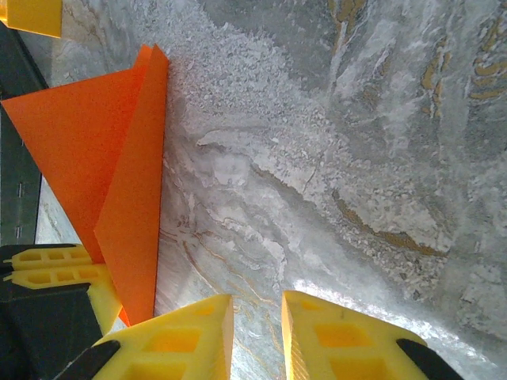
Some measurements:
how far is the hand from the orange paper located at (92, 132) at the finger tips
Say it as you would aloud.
One hundred thirty millimetres
